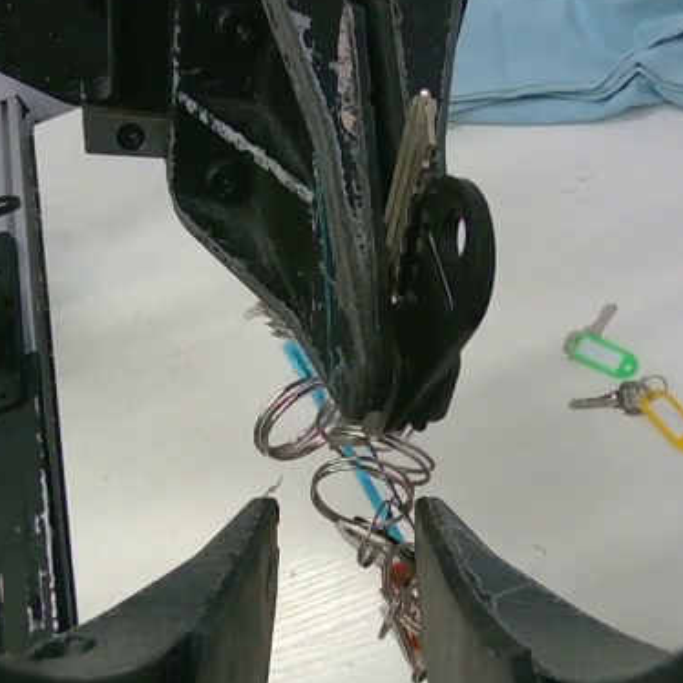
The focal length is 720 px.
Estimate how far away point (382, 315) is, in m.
0.111
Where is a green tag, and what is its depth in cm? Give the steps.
Location: (594, 349)
Edge pixels: (573, 341), (636, 371)
Span in pixels = sqrt((636 - 573)^2 + (371 - 341)^2) = 70 px
Physical span: about 4.7 cm
Distance from the camera = focal length * physical span / span in pixels = 720 * 4.7 / 70 = 48.3 cm
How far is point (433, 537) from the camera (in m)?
0.118
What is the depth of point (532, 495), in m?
0.462
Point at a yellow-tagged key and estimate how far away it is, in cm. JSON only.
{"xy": [661, 408], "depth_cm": 47.1}
